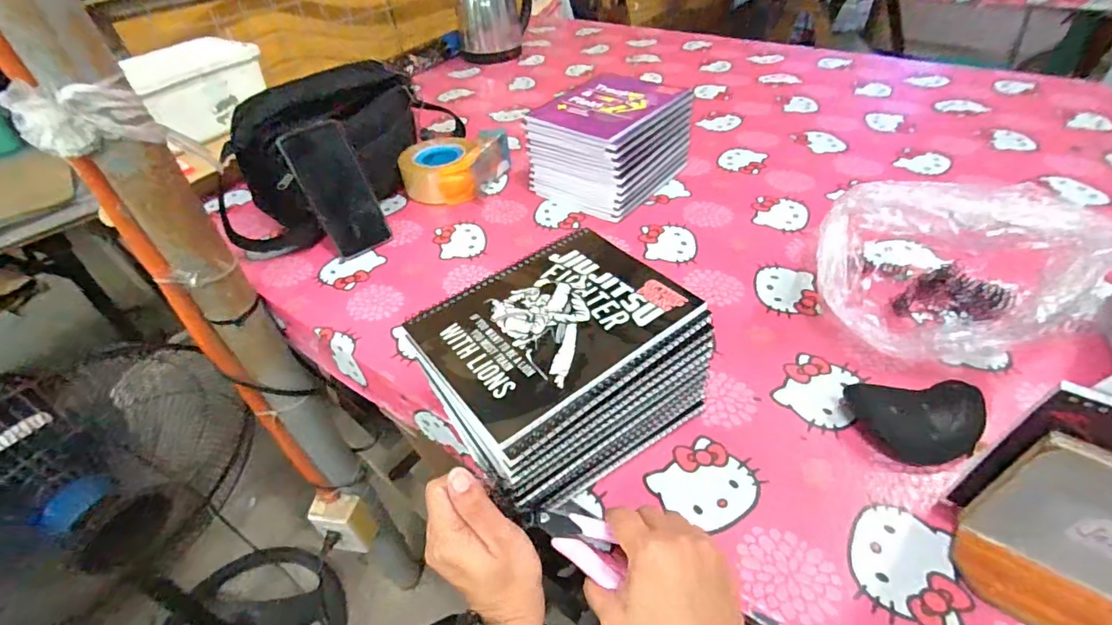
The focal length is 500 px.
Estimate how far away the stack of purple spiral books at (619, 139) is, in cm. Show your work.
Edge pixels: (526, 147), (689, 147)
Actual span across the view ≈ 24.0 cm
Span in the image = 689 − 526 = 163 px
Distance = focal length × actual span / span in the image = 500 × 24.0 / 163 = 73.6 cm
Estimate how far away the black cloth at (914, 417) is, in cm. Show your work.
Edge pixels: (844, 411), (986, 406)
Actual span across the view ≈ 11.9 cm
Span in the image = √((986 − 844)² + (411 − 406)²) = 142 px
Distance = focal length × actual span / span in the image = 500 × 11.9 / 142 = 41.9 cm
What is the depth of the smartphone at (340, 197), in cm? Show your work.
Edge pixels: (304, 126), (367, 251)
Actual span across the view ≈ 18.3 cm
Span in the image = √((367 − 304)² + (251 − 126)²) = 140 px
Distance = focal length × actual span / span in the image = 500 × 18.3 / 140 = 65.4 cm
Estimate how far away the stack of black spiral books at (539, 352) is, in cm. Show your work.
Edge pixels: (466, 447), (706, 302)
Actual span across the view ≈ 23.7 cm
Span in the image = √((706 − 466)² + (447 − 302)²) = 280 px
Distance = focal length × actual span / span in the image = 500 × 23.7 / 280 = 42.3 cm
